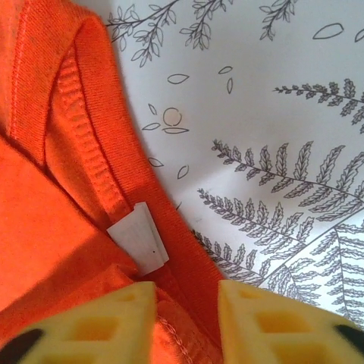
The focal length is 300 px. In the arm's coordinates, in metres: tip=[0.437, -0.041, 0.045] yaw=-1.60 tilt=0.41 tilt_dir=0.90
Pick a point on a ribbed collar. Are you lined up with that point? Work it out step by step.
Ribbed collar: pixel (103, 151)
Where the gripper would land: (210, 256)
Gap right in the image ≈ -0.044 m
Gap up in the image ≈ 0.042 m
Image right, in the arm's axes = (cos(yaw), sin(yaw)) = (cos(-1.60), sin(-1.60)) = (-0.029, -1.000)
Image up, in the arm's axes = (-sin(yaw), cos(yaw)) = (1.000, -0.029)
Move = gap right × image right + gap up × image up = -0.044 × (-0.029, -1.000) + 0.042 × (1.000, -0.029) = (0.043, 0.043) m
New position = tip + move = (0.437, -0.041) + (0.043, 0.043) = (0.480, 0.002) m
Length of the move = √(0.043² + 0.043²) = 0.061 m
Lined up (within 0.02 m)? 0.061 ≥ 0.02, so no
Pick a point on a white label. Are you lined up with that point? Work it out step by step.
White label: pixel (138, 239)
Where the gripper would land: (210, 256)
Gap right in the image ≈ -0.029 m
Gap up in the image ≈ 0.007 m
Image right, in the arm's axes = (cos(yaw), sin(yaw)) = (cos(-1.60), sin(-1.60)) = (-0.029, -1.000)
Image up, in the arm's axes = (-sin(yaw), cos(yaw)) = (1.000, -0.029)
Move = gap right × image right + gap up × image up = -0.029 × (-0.029, -1.000) + 0.007 × (1.000, -0.029) = (0.008, 0.029) m
New position = tip + move = (0.437, -0.041) + (0.008, 0.029) = (0.445, -0.012) m
Length of the move = √(0.008² + 0.029²) = 0.030 m
Lined up (within 0.02 m)? 0.030 ≥ 0.02, so no
